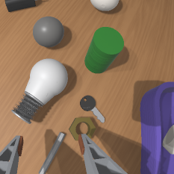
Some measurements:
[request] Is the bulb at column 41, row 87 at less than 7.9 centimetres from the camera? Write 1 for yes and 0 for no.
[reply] 0
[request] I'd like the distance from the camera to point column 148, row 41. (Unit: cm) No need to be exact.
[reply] Roughly 23 centimetres.
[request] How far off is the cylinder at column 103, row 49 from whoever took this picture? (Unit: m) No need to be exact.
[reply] Roughly 0.15 metres.
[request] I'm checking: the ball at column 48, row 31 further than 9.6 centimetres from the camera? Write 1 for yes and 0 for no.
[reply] 1
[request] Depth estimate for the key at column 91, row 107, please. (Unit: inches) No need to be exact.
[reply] Roughly 7 inches.
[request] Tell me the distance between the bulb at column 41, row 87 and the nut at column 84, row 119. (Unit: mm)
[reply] Roughly 59 millimetres.
